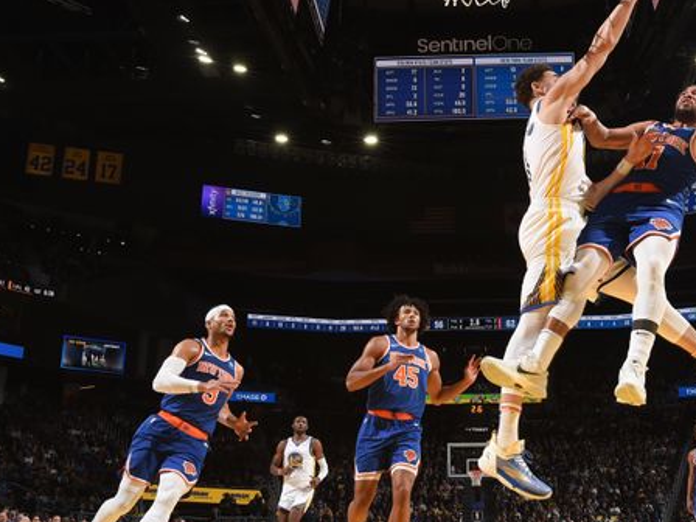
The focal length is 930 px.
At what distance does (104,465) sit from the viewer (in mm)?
27851

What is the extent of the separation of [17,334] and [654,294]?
25513 mm

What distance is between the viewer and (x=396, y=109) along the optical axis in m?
17.3

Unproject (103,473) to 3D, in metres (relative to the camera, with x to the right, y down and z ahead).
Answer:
(-6.79, 5.92, 27.56)

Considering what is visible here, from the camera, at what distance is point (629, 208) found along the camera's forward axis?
18.1 feet

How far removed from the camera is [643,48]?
1839 cm

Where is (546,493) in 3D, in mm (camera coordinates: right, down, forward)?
(1146, 1342, 5383)

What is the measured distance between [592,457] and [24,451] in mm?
16398

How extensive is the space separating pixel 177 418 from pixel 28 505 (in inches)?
772

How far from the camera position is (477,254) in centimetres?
3130

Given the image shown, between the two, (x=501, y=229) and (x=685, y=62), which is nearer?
(x=685, y=62)

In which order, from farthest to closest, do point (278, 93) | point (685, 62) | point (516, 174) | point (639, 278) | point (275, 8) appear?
point (516, 174), point (278, 93), point (685, 62), point (275, 8), point (639, 278)

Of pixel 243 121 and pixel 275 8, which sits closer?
pixel 275 8

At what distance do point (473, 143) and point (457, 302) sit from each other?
7.17 meters

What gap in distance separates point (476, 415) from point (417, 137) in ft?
35.6

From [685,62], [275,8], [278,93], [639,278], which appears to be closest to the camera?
[639,278]

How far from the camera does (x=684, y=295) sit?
105ft

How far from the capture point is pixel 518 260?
3062cm

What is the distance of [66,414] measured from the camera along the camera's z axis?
1164 inches

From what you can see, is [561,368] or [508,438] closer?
[508,438]

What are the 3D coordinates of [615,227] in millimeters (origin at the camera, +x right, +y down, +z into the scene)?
(1626, -200, 5535)

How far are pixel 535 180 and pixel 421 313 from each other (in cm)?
295

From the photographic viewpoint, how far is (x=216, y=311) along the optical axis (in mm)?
7665
